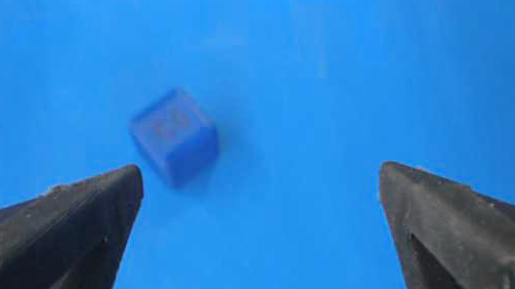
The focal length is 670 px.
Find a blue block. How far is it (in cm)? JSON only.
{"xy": [173, 132], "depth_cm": 39.6}
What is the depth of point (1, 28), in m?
0.457
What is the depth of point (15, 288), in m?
0.095
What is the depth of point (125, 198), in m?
0.142
